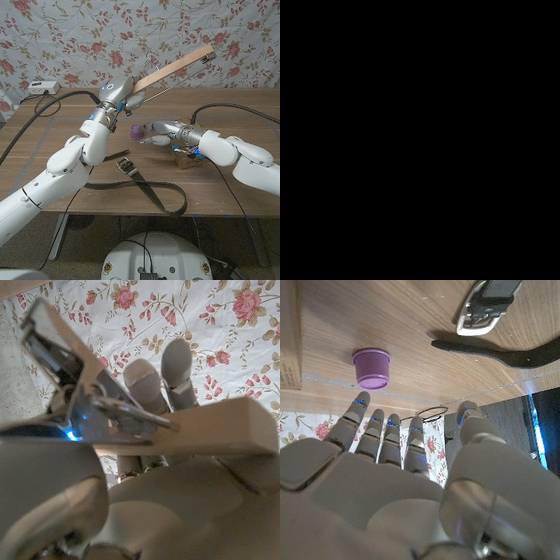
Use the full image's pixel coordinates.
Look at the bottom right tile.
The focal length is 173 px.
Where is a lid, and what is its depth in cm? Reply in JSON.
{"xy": [372, 368], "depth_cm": 26.1}
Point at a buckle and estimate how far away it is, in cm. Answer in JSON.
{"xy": [486, 303], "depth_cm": 19.2}
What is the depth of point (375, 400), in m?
0.52
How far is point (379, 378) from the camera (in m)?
0.27
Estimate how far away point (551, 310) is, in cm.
22.6
